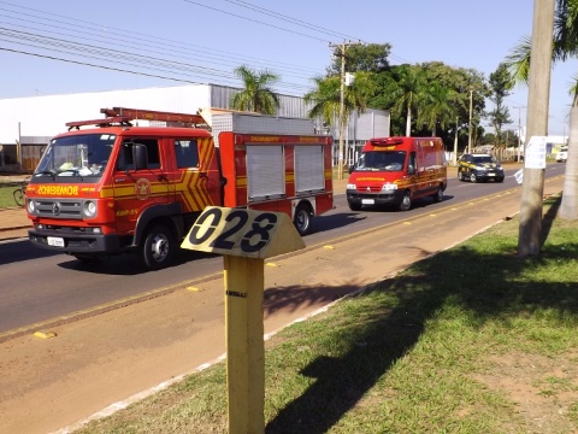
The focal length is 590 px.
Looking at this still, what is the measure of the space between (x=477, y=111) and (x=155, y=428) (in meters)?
75.0

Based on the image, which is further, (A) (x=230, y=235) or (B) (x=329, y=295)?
(B) (x=329, y=295)

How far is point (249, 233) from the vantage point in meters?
3.37

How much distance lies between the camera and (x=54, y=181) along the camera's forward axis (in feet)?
30.5

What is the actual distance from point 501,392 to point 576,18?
1171 centimetres

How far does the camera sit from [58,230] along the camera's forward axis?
9279 mm

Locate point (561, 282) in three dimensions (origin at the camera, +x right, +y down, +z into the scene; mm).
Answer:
(3599, 866, 7693)

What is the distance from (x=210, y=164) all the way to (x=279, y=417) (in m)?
7.31

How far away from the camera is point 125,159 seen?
9.23 metres

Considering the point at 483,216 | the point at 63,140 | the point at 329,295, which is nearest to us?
the point at 329,295

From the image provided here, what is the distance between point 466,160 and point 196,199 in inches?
1101

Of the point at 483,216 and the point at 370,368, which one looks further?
the point at 483,216

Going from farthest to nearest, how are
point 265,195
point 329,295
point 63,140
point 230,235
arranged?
point 265,195 > point 63,140 > point 329,295 > point 230,235

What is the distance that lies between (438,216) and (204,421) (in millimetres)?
14290

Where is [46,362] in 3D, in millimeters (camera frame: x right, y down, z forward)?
(-2324, 1391, 5690)

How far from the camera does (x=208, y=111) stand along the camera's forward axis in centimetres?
1201

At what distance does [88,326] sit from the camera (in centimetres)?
680

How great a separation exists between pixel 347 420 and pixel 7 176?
121 ft

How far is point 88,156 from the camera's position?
9.28 meters

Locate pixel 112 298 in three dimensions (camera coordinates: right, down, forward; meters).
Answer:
(-2.39, 1.10, 8.02)

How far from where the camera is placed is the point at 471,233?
1356cm

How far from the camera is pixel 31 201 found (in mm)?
9524

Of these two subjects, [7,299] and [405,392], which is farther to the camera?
[7,299]
